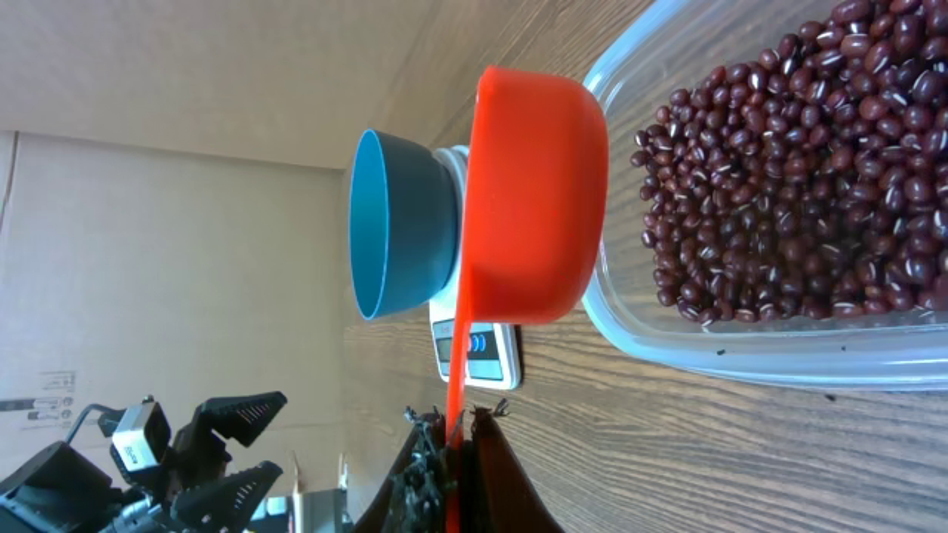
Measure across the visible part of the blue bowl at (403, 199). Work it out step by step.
Real size ≈ 13.7 cm
Opposite edges: (399, 310), (407, 141)
Size in pixels = √((407 - 399)² + (310 - 141)²) = 169 px
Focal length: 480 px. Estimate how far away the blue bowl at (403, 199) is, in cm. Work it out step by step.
Depth = focal length × real size / size in pixels = 480 × 13.7 / 169 = 38.9 cm
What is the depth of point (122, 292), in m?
1.000
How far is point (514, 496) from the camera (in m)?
0.062
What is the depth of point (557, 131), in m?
0.093
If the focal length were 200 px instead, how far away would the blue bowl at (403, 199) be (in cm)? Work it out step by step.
Depth = focal length × real size / size in pixels = 200 × 13.7 / 169 = 16.2 cm
